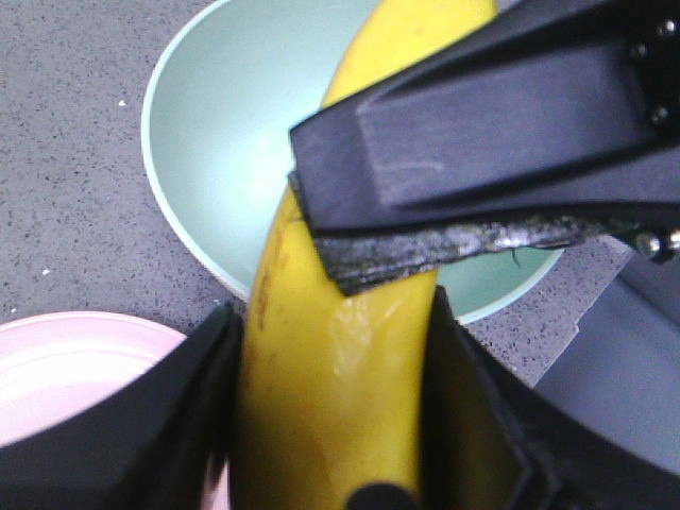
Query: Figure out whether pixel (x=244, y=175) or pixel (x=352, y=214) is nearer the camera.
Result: pixel (x=352, y=214)
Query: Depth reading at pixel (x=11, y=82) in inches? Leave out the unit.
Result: 13.3
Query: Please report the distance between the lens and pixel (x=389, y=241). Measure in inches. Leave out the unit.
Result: 3.9
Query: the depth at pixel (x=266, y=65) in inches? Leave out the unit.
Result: 11.4
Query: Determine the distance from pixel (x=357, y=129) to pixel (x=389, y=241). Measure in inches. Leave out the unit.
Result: 0.9
